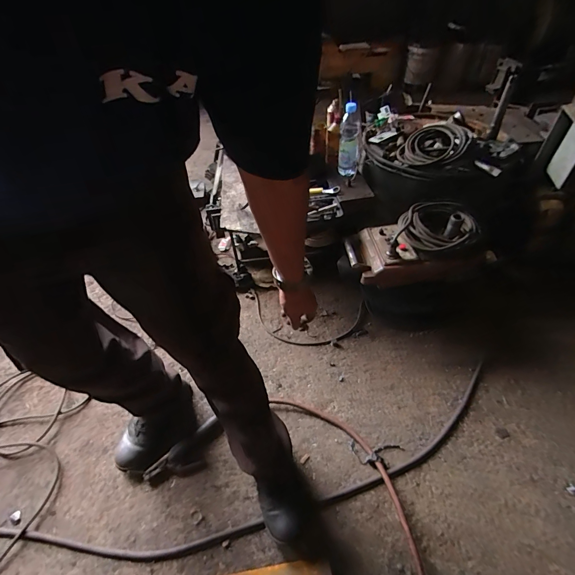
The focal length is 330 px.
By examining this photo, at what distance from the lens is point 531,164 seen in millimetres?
1201

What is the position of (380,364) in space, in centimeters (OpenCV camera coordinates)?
(30.7, 25.3, 109.9)

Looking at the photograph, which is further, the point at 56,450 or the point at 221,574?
the point at 56,450

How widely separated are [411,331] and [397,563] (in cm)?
64.8

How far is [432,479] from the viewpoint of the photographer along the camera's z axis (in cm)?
87.0

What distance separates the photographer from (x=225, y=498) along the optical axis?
86.9cm

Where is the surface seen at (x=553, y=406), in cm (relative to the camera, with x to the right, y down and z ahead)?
(78.1, 35.1, 98.3)

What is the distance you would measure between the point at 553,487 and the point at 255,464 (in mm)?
749

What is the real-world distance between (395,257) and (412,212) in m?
0.159

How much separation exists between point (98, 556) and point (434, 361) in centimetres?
105.5

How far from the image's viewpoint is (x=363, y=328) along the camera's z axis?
119.1 centimetres

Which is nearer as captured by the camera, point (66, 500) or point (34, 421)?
point (66, 500)

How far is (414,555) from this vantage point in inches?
29.73

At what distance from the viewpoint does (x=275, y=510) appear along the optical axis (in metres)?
0.773

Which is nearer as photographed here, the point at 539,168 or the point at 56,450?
the point at 56,450

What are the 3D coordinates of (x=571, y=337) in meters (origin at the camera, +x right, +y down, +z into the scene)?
(0.983, 0.173, 1.158)

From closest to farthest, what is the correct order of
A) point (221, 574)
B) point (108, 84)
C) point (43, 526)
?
point (108, 84)
point (221, 574)
point (43, 526)

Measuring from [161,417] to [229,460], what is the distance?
0.756 ft

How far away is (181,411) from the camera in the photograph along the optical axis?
0.998 metres

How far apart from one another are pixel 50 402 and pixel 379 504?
3.357 ft

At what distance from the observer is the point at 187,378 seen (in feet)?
3.570

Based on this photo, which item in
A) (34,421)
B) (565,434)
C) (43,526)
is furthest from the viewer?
(34,421)

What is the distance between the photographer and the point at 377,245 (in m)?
1.056
